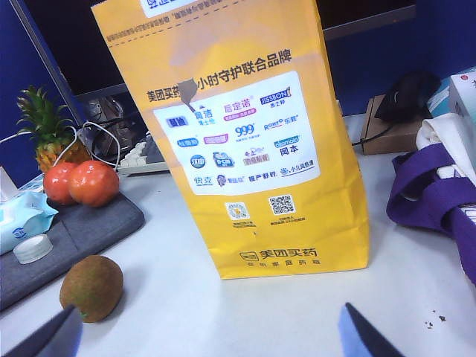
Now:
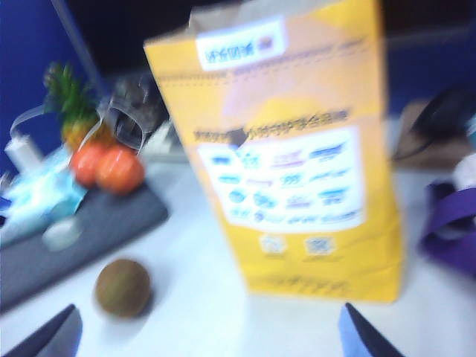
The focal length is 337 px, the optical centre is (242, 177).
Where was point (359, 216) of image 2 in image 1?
[318, 165]
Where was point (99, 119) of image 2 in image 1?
[74, 136]
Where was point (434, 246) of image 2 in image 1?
[402, 210]
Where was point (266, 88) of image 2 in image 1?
[209, 30]
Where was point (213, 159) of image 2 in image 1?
[170, 120]
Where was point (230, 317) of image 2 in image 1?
[205, 301]
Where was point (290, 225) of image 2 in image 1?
[253, 183]
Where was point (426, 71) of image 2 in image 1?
[385, 65]
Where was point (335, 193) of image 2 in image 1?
[291, 140]
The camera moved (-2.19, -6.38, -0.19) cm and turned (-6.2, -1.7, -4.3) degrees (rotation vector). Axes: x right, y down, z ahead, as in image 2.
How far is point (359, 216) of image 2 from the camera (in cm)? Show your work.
Match in image 1: (318, 165)
Lens distortion: small
Corrected for the turn = (318, 165) rotated by (6.2, 1.7, 4.3) degrees = (331, 134)
Shift in y = 134 - 216 = -82 px
Pixels from centre = 134 - 177 = -43 px
Depth = (focal length * move down - pixels from centre * move ahead) / shift = (337 * (-6.38) - (-43) * (-0.19)) / (-82) = (-2150.06 - 8.17) / (-82) = -2158.23 / (-82) = 26.3 cm
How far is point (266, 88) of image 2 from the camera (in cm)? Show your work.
Match in image 1: (209, 30)
Lens distortion: small
Corrected for the turn = (209, 30) rotated by (6.2, 1.7, 4.3) degrees = (231, -17)
Shift in y = -17 - 88 = -105 px
Pixels from centre = -17 - 177 = -194 px
Depth = (focal length * move down - pixels from centre * move ahead) / shift = (337 * (-6.38) - (-194) * (-0.19)) / (-105) = (-2150.06 - 36.86) / (-105) = -2186.92 / (-105) = 20.8 cm
